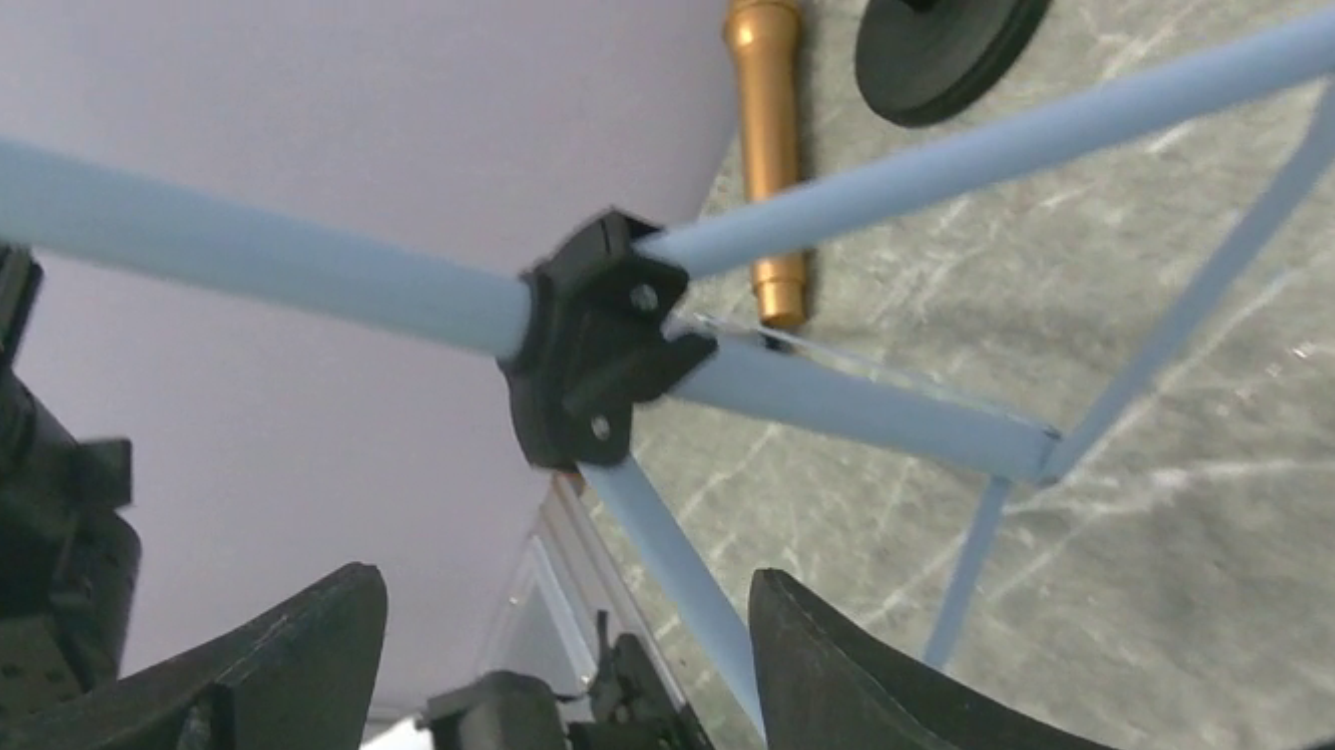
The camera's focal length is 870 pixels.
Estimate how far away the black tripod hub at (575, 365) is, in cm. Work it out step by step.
Physical size ≈ 5.3 cm
Opposite edges: (517, 435), (663, 262)
Size in pixels = √((663 - 517)² + (435 - 262)²) = 226 px
Depth = focal length · physical size / size in pixels = 870 · 5.3 / 226 = 20.4 cm
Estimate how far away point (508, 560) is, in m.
0.795
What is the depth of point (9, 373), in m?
0.213
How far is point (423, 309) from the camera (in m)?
0.196
